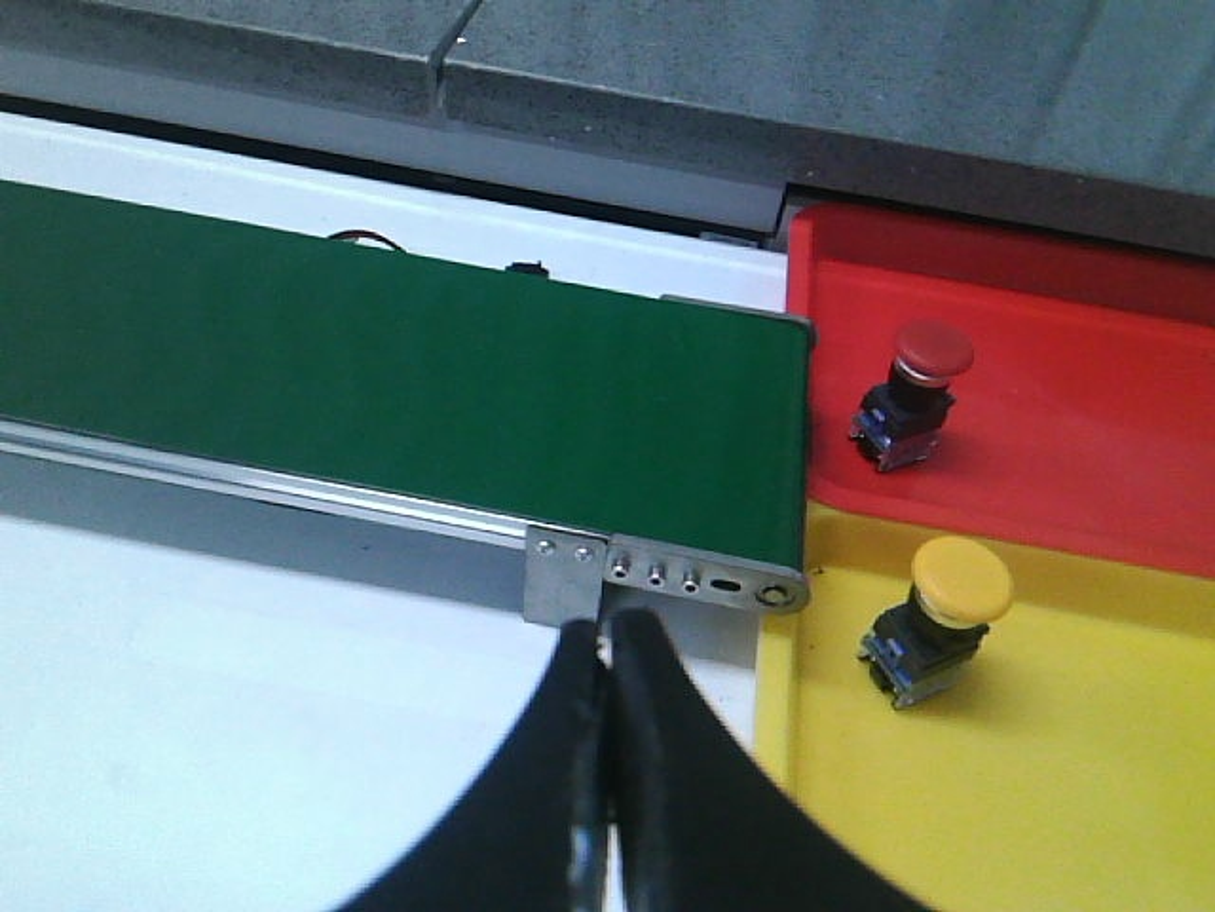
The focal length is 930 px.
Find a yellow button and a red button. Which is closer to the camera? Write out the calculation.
Yellow button: at (963, 584), depth ≈ 35.5 cm
Red button: at (931, 346), depth ≈ 44.6 cm
Compare the depths: 35.5 < 44.6
Closer to the camera: yellow button
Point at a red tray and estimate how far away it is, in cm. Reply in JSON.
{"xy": [1077, 445], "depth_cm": 51.6}
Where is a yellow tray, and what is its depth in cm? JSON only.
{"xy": [1048, 783], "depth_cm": 38.4}
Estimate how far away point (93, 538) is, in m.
0.431
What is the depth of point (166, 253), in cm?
46.0
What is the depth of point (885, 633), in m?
0.390
